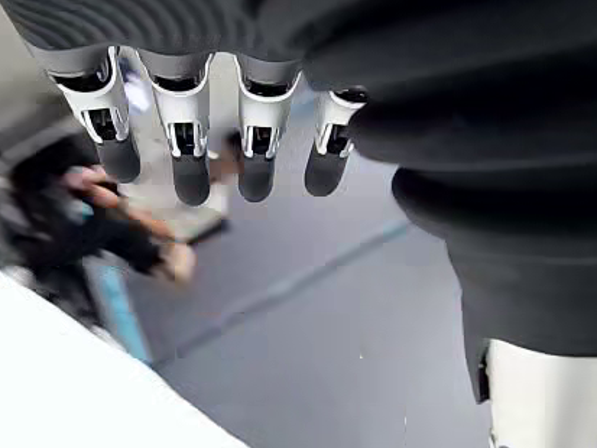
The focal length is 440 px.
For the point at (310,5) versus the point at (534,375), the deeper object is the point at (534,375).
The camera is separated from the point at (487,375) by four inches.
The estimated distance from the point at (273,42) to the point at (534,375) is three inches.
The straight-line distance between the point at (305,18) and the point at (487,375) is three inches.
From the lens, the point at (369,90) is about three inches away.
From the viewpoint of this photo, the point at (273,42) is three inches away.
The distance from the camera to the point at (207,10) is three inches.
